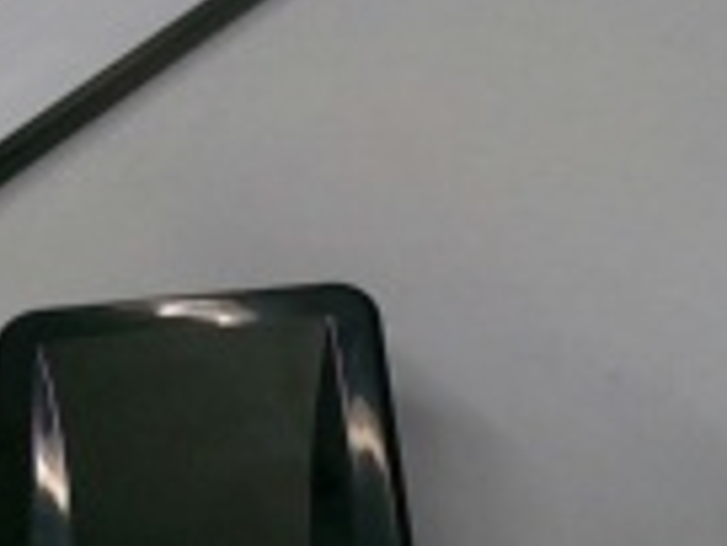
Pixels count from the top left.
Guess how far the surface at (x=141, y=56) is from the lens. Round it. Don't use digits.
Twenty-one centimetres
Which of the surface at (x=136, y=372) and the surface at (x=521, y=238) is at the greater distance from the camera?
The surface at (x=521, y=238)
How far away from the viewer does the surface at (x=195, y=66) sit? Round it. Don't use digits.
Twenty-one centimetres
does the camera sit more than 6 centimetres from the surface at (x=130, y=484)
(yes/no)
Yes
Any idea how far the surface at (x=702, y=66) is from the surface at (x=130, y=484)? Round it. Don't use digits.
Thirteen centimetres
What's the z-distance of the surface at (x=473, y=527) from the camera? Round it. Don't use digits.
Sixteen centimetres
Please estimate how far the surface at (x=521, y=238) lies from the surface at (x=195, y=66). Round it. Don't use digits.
Seven centimetres
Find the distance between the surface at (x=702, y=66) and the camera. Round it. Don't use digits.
Twenty-one centimetres
